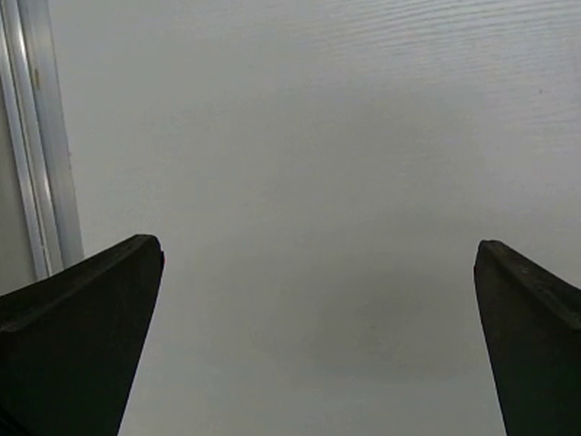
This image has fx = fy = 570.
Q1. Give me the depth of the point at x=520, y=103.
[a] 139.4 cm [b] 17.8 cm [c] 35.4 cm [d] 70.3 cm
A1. [c]

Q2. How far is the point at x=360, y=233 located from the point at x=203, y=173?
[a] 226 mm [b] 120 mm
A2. [b]

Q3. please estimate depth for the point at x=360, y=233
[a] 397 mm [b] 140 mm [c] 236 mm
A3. [a]

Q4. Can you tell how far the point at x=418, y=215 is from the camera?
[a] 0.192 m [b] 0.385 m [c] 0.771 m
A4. [b]

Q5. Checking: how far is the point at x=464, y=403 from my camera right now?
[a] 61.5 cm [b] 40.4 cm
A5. [b]

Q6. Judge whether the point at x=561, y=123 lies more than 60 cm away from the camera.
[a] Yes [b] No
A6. [b]

